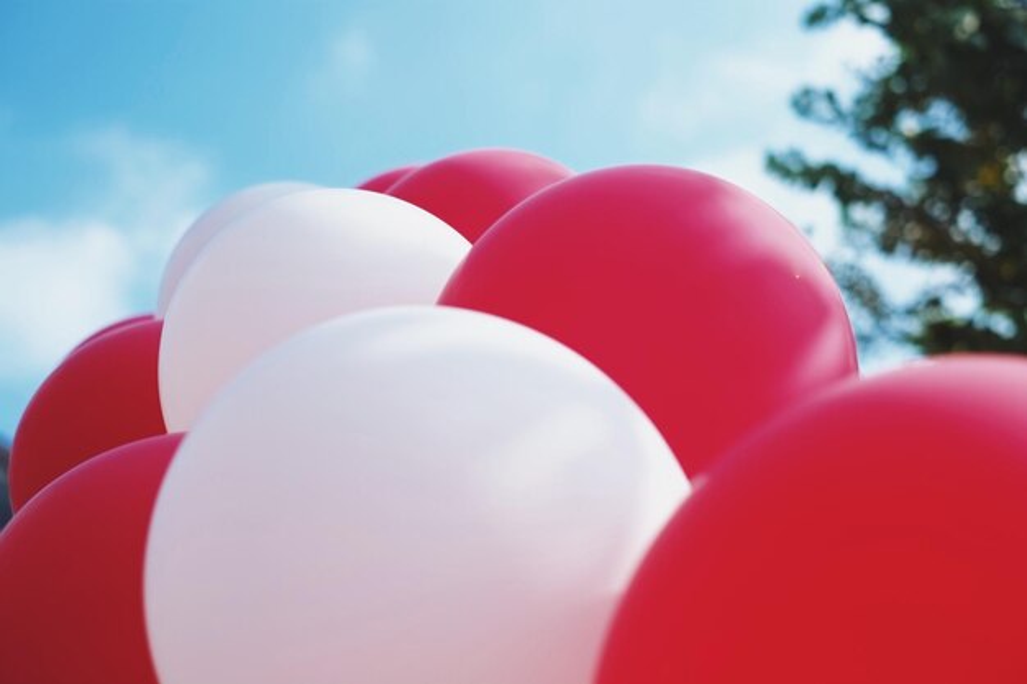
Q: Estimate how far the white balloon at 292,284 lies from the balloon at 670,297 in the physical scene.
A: Approximately 0.30 m.
